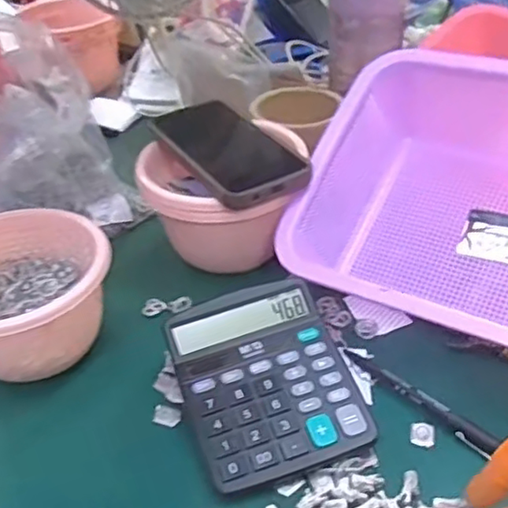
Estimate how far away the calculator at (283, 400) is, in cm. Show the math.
Opposite edges: (225, 294), (298, 474)
Actual size ~ 14.0 cm
Apparent size = sqrt((298 - 225)**2 + (474 - 294)**2) = 194 px
Focal length ~ 610 px
Depth = focal length * actual size / apparent size = 610 * 14.0 / 194 = 44.0 cm
